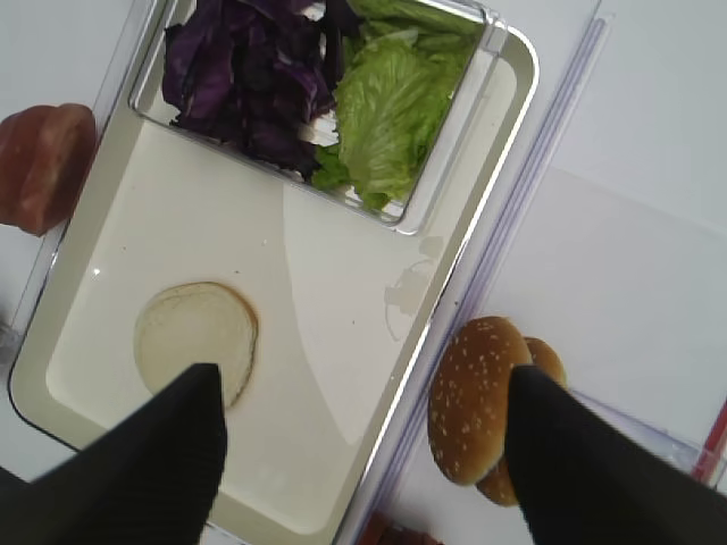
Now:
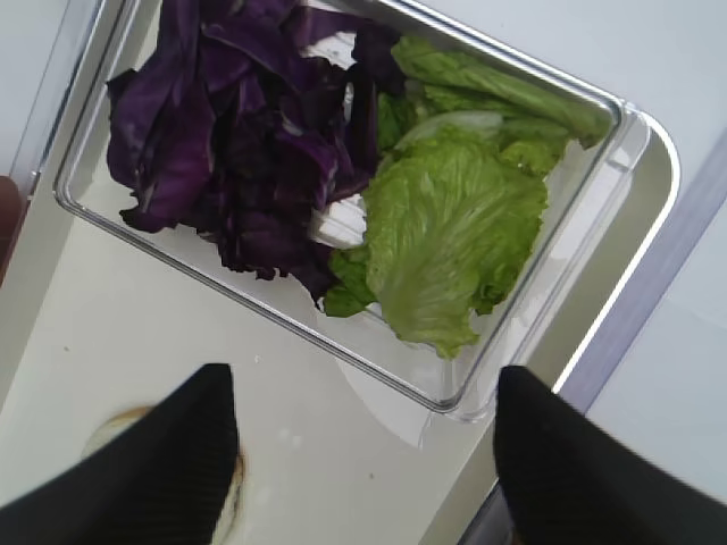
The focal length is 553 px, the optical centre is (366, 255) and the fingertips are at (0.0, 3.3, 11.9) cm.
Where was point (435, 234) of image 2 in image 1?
[380, 106]
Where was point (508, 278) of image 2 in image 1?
[431, 137]
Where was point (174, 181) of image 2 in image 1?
[207, 90]
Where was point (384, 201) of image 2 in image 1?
[348, 98]
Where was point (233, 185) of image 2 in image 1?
[246, 98]
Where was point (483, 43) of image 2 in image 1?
out of view
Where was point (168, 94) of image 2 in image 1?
[204, 36]
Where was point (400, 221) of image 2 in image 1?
[359, 112]
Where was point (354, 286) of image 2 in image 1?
[332, 170]
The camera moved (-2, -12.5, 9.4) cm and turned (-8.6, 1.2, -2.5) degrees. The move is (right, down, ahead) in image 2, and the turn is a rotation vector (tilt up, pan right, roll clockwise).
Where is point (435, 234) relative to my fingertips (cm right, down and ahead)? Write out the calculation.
Match in image 1: (380, 106)
Lens distortion: small
Without the rotation = (380, 106) rotated by (8.6, -1.2, 2.5) degrees = (378, 13)
Disparity in y = 13 - 234 = -221 px
Pixels from centre = 13 - 255 = -242 px
Depth = (focal length × move down - pixels from centre × move ahead) / disparity = (553 × (-12.5) - (-242) × 9.4) / (-221) = (-6912.5 - (-2274.8)) / (-221) = -4637.7 / (-221) = 21.0 cm
Right of the camera = (x - centre x) × depth / focal length = (435 - 366) × 21.0 / 553 = 2.6 cm
Down from the camera = (y - centre y) × depth / focal length = (234 - 255) × 21.0 / 553 = -0.8 cm
Offset = (right, down, depth) - fingertips = (2.6, -0.8, 21.0) - (0.0, 3.3, 11.9) = (2.6, -4.1, 9.1) cm
Would closing now pinch that exact spot? no
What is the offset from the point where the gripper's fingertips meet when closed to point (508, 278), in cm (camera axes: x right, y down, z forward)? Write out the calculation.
Match in image 1: (431, 137)
Lens distortion: small
Without the rotation = (431, 137) rotated by (8.6, -1.2, 2.5) degrees = (429, 50)
Disparity in y = 50 - 278 = -228 px
Pixels from centre = 50 - 255 = -205 px
Depth = (focal length × move down - pixels from centre × move ahead) / disparity = (553 × (-12.5) - (-205) × 9.4) / (-228) = (-6912.5 - (-1927)) / (-228) = -4985.5 / (-228) = 21.9 cm
Right of the camera = (x - centre x) × depth / focal length = (508 - 366) × 21.9 / 553 = 5.6 cm
Down from the camera = (y - centre y) × depth / focal length = (278 - 255) × 21.9 / 553 = 0.9 cm
Offset = (right, down, depth) - fingertips = (5.6, 0.9, 21.9) - (0.0, 3.3, 11.9) = (5.6, -2.4, 10.0) cm
Would closing now pinch that exact spot? no
